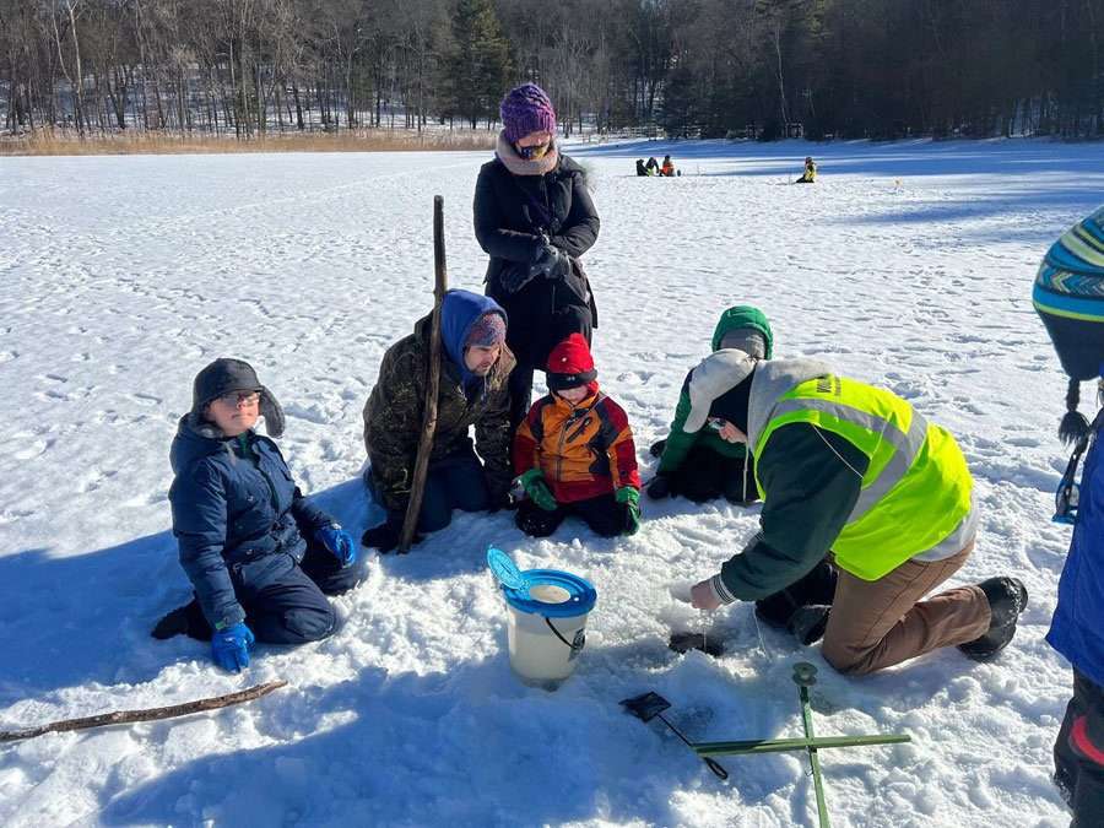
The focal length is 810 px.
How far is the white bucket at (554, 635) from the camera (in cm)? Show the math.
Edges: (549, 569), (549, 687)
Actual size ~ 37.3 cm
Size in pixels = 687 - 569 = 118 px
Depth = focal length * actual size / size in pixels = 810 * 37.3 / 118 = 256.0 cm
